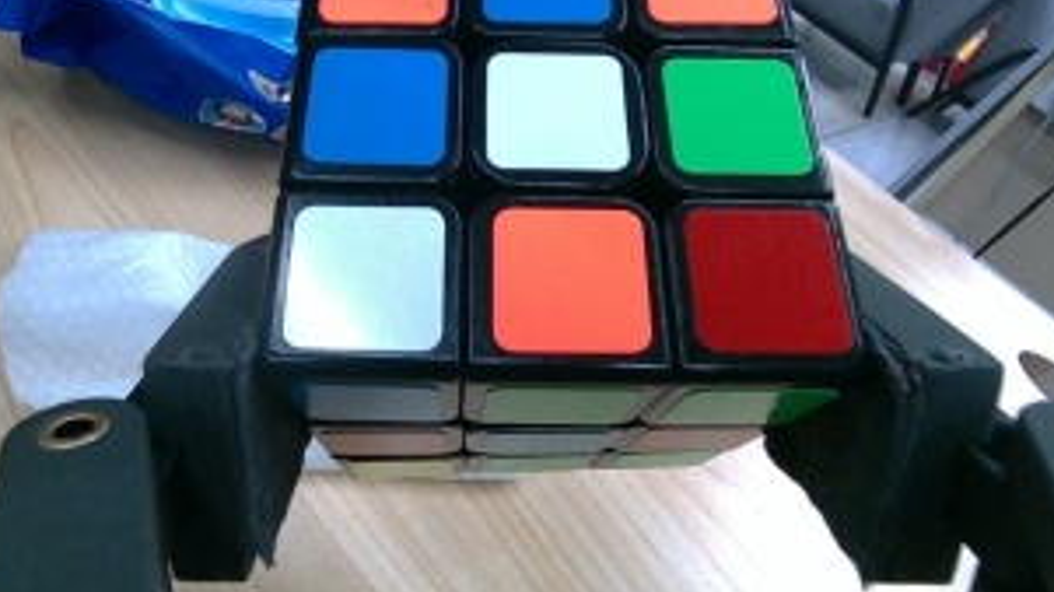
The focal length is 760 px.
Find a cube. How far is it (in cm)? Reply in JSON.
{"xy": [565, 145], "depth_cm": 7.8}
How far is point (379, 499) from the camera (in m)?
0.18
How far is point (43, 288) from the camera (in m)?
0.19
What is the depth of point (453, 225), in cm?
7.4
